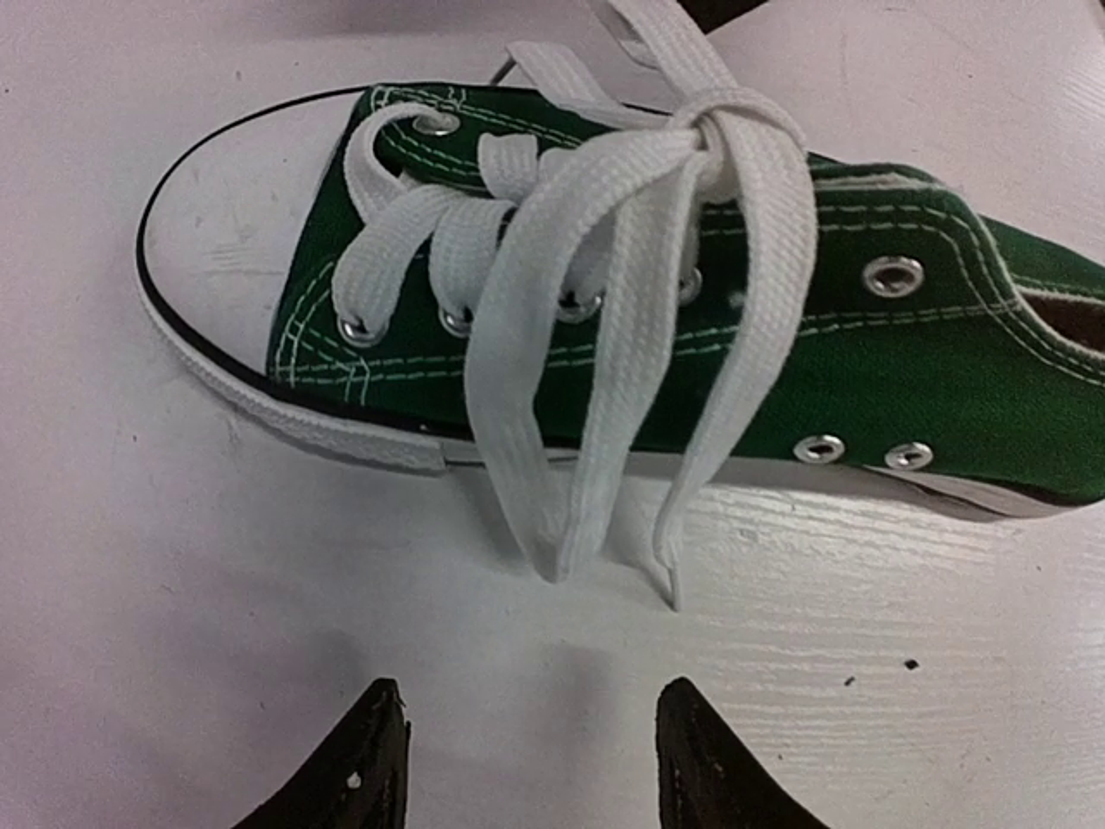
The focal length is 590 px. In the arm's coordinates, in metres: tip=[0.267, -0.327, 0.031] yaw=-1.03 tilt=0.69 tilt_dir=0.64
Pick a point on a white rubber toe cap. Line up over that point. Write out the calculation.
White rubber toe cap: at (228, 208)
Spot straight below the gripper: (551, 665)
Offset right in the image ≈ -0.062 m
Offset up in the image ≈ 0.093 m
Image right, in the arm's axes = (cos(yaw), sin(yaw)) = (cos(-1.03), sin(-1.03)) = (0.515, -0.857)
Image up, in the arm's axes = (-sin(yaw), cos(yaw)) = (0.857, 0.515)
Move = offset right * image right + offset up * image up = -0.062 * (0.515, -0.857) + 0.093 * (0.857, 0.515) = (0.048, 0.101) m
Goal = tip + move = (0.267, -0.327) + (0.048, 0.101) = (0.315, -0.226) m
Distance to move = sqrt(0.048^2 + 0.101^2) = 0.112 m
Lined up already (within 0.02 m)? 0.112 >= 0.02, so no
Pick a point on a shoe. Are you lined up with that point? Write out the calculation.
Shoe: at (432, 277)
Spot straight below the gripper: (551, 665)
Offset right in the image ≈ -0.014 m
Offset up in the image ≈ 0.069 m
Image right, in the arm's axes = (cos(yaw), sin(yaw)) = (cos(-1.03), sin(-1.03)) = (0.515, -0.857)
Image up, in the arm's axes = (-sin(yaw), cos(yaw)) = (0.857, 0.515)
Move = offset right * image right + offset up * image up = -0.014 * (0.515, -0.857) + 0.069 * (0.857, 0.515) = (0.052, 0.048) m
Goal = tip + move = (0.267, -0.327) + (0.052, 0.048) = (0.319, -0.279) m
Distance to move = sqrt(0.052^2 + 0.048^2) = 0.071 m
Lined up (within 0.02 m)? 0.071 >= 0.02, so no
